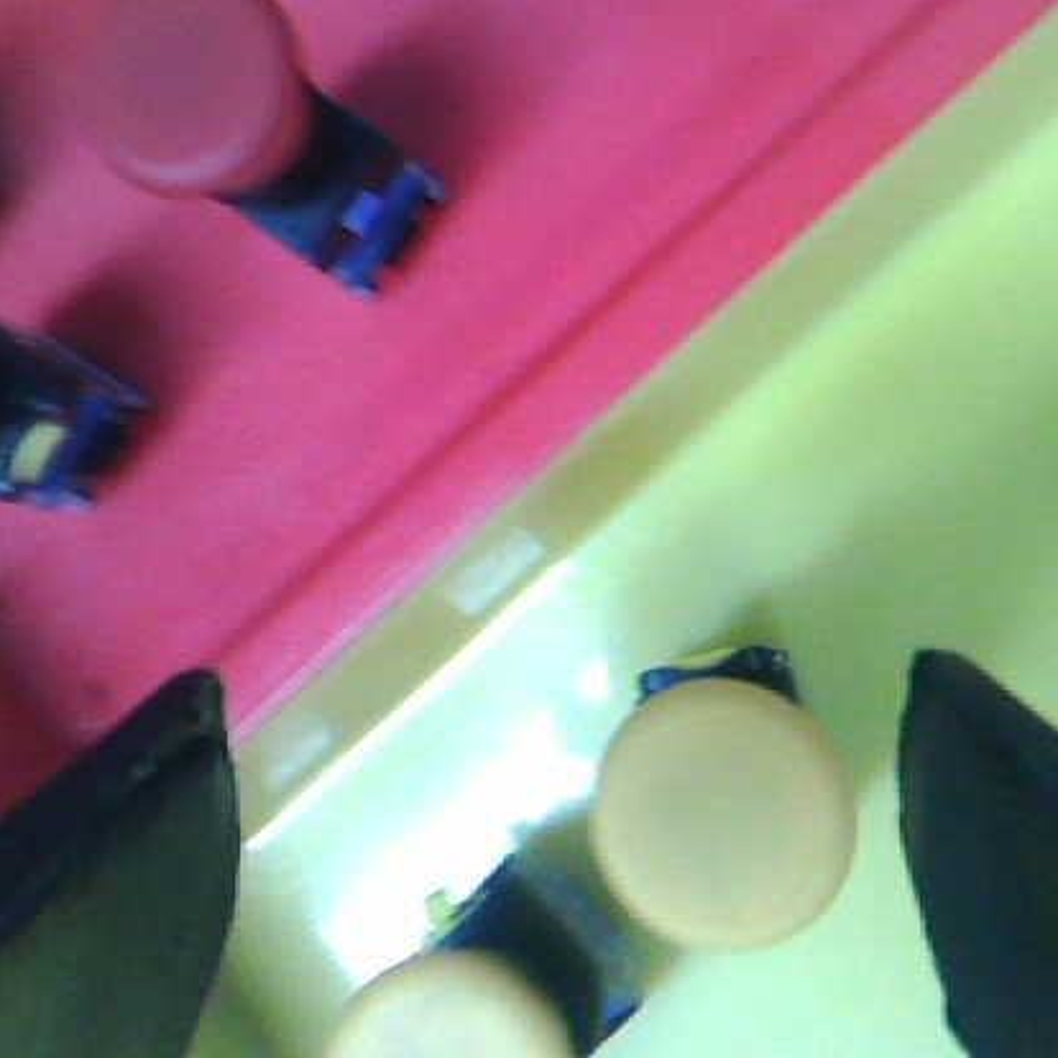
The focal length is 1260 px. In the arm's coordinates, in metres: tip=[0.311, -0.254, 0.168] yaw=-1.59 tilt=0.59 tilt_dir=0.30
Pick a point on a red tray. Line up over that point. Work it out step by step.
Red tray: pixel (599, 24)
Where the gripper would land: (688, 725)
Error right in the picture ~ -0.022 m
Error up in the picture ~ 0.147 m
Picture right, in the arm's axes = (cos(yaw), sin(yaw)) = (cos(-1.59), sin(-1.59)) = (-0.019, -1.000)
Picture up, in the arm's axes = (-sin(yaw), cos(yaw)) = (1.000, -0.019)
Move = error right * picture right + error up * picture up = -0.022 * (-0.019, -1.000) + 0.147 * (1.000, -0.019) = (0.147, 0.019) m
Goal = tip + move = (0.311, -0.254) + (0.147, 0.019) = (0.458, -0.235) m
Distance to move = sqrt(0.147**2 + 0.019**2) = 0.148 m
Already lined up (within 0.02 m)? 0.148 >= 0.02, so no
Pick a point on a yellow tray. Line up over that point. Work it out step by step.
Yellow tray: pixel (1041, 417)
Where the gripper would land: (688, 725)
Error right in the picture ~ 0.064 m
Error up in the picture ~ 0.056 m
Picture right, in the arm's axes = (cos(yaw), sin(yaw)) = (cos(-1.59), sin(-1.59)) = (-0.019, -1.000)
Picture up, in the arm's axes = (-sin(yaw), cos(yaw)) = (1.000, -0.019)
Move = error right * picture right + error up * picture up = 0.064 * (-0.019, -1.000) + 0.056 * (1.000, -0.019) = (0.055, -0.065) m
Goal = tip + move = (0.311, -0.254) + (0.055, -0.065) = (0.366, -0.319) m
Distance to move = sqrt(0.055**2 + (-0.065)**2) = 0.085 m
Already lined up (within 0.02 m)? 0.085 >= 0.02, so no
